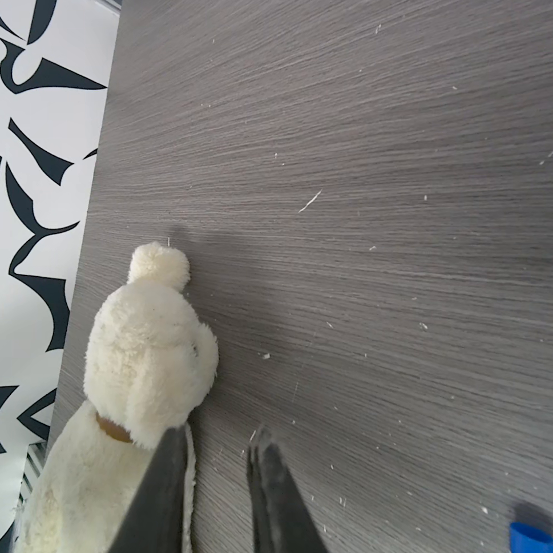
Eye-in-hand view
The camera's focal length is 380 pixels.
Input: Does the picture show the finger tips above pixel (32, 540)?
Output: yes
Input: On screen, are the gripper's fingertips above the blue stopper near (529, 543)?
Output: yes
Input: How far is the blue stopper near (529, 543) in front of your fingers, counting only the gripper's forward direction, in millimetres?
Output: 29 mm
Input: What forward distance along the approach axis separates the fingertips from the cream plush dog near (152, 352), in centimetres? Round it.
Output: 14 cm
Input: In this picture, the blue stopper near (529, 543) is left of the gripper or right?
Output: right
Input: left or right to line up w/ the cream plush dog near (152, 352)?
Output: left
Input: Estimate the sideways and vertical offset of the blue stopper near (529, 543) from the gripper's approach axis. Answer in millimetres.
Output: right: 128 mm, down: 98 mm
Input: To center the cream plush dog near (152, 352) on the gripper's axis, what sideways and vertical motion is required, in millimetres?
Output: left: 56 mm, down: 104 mm
